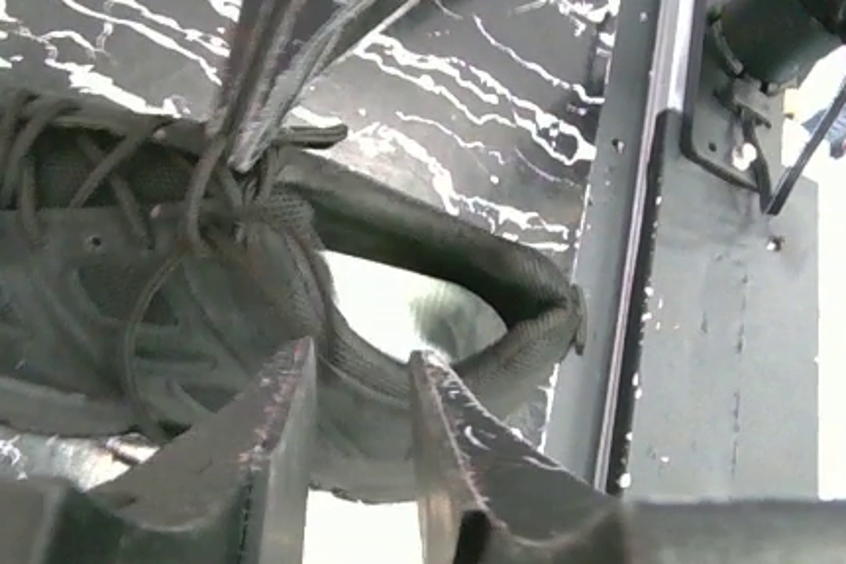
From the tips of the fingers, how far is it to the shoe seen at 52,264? 110 millimeters
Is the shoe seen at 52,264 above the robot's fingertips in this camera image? yes
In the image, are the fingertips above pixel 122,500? yes
